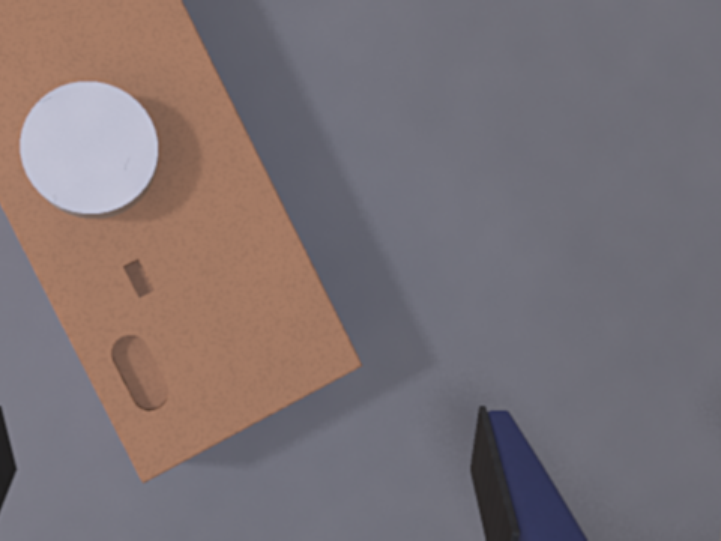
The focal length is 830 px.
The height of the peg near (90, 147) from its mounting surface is 1.2 cm.
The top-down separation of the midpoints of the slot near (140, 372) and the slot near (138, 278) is 2.5 cm.
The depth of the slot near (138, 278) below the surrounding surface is 0.4 cm.
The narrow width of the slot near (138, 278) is 0.4 cm.
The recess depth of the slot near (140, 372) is 0.4 cm.
